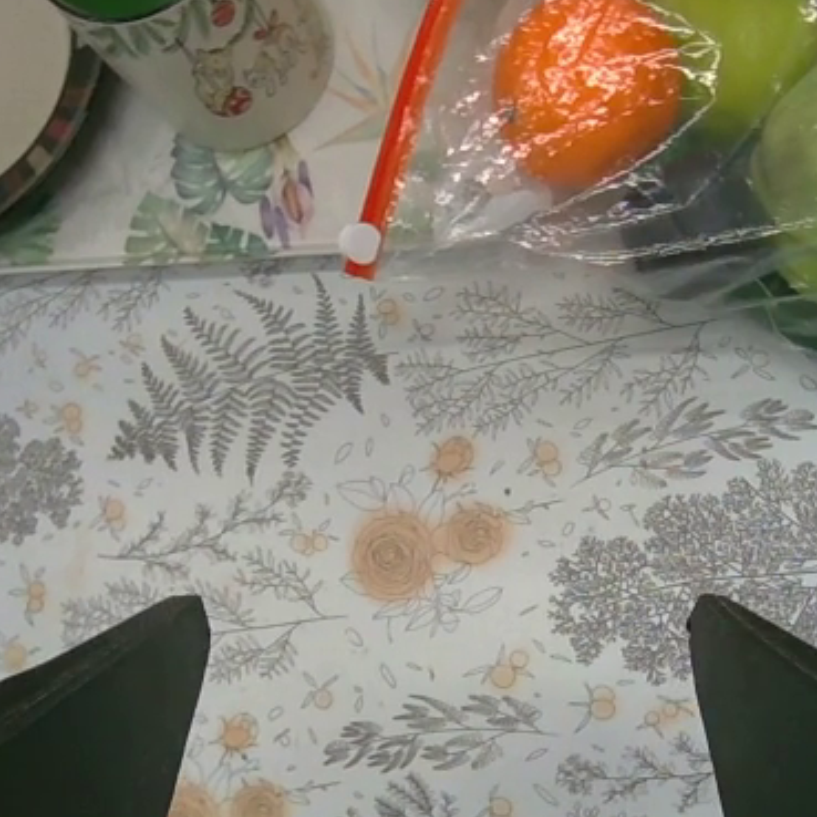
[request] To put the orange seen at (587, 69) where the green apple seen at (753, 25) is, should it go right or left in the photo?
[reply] right
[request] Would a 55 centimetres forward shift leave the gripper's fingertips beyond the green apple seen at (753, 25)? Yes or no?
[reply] yes
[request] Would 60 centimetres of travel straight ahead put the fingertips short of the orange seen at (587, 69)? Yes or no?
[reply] no
